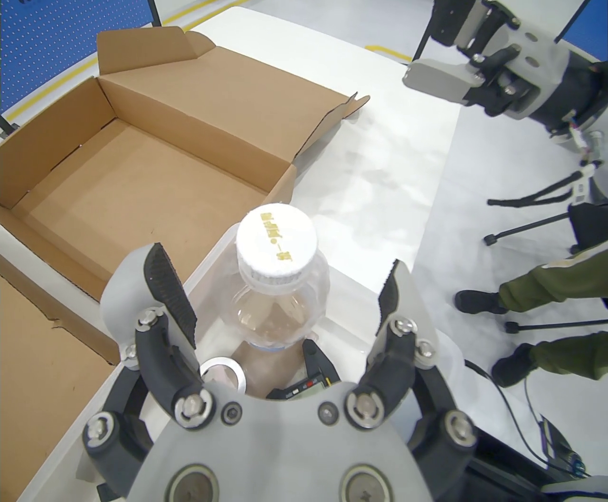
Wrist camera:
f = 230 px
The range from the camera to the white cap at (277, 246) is 90 millimetres.
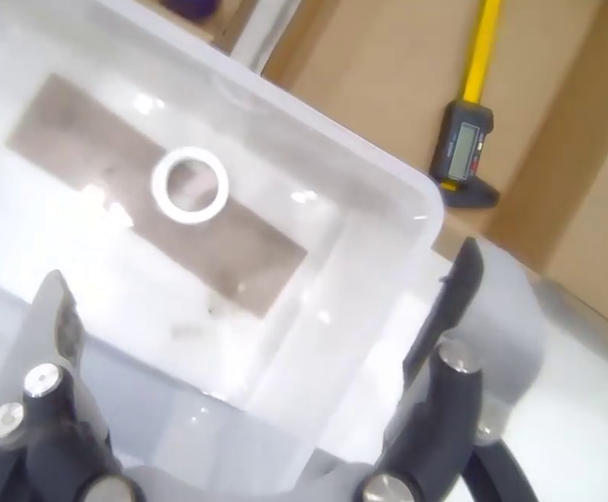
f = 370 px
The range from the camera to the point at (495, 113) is 307 millimetres.
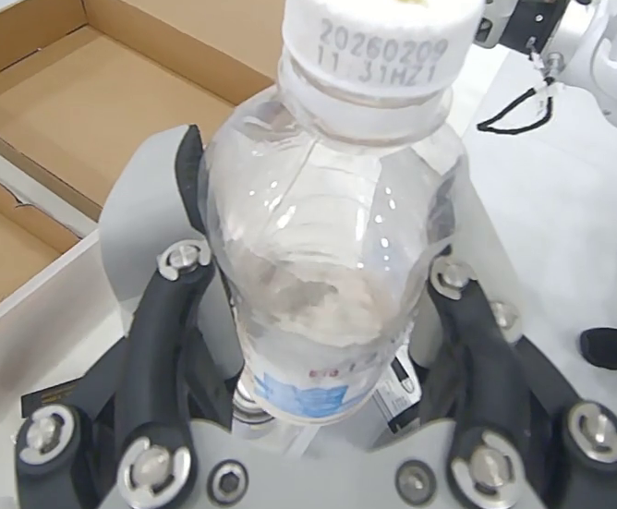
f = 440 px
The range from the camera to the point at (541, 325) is 1223 millimetres.
